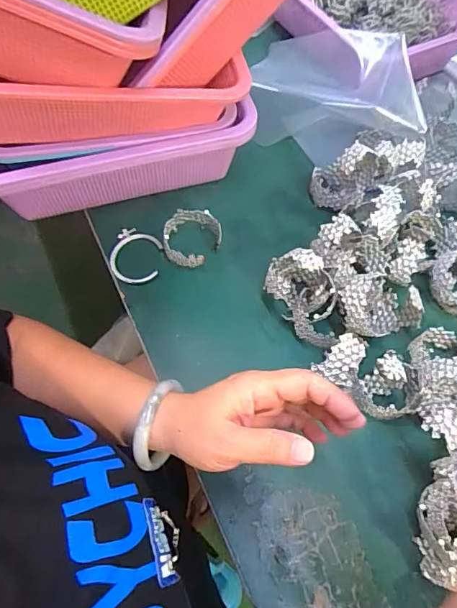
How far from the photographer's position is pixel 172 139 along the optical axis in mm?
443

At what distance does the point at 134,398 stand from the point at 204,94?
279 millimetres

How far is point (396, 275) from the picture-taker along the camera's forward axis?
441 mm

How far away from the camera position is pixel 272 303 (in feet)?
1.481

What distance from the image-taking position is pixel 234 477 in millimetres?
364

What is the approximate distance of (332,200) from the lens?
1.649 feet

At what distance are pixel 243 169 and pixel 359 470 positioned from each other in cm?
37.5

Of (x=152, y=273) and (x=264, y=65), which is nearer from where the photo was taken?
(x=152, y=273)

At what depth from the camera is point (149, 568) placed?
0.816 feet

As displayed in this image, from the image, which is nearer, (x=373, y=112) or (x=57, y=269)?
(x=373, y=112)

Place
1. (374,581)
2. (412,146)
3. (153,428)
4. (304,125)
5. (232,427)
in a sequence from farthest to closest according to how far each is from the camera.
1. (304,125)
2. (412,146)
3. (374,581)
4. (153,428)
5. (232,427)

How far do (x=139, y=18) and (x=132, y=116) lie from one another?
84 mm

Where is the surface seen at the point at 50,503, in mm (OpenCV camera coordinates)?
(-95, 106, 224)

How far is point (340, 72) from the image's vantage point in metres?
0.567

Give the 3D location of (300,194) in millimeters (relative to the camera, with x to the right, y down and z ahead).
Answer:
(88, -133, 531)

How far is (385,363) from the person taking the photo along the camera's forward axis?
356 mm

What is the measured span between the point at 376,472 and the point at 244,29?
42.4 cm

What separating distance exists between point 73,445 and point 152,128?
323 mm

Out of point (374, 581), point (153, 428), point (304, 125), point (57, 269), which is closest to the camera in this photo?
point (153, 428)

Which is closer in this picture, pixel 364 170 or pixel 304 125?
pixel 364 170

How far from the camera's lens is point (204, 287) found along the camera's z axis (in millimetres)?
462

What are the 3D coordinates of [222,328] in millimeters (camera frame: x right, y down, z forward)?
(-6, 26, 443)

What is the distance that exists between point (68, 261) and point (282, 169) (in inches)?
42.44
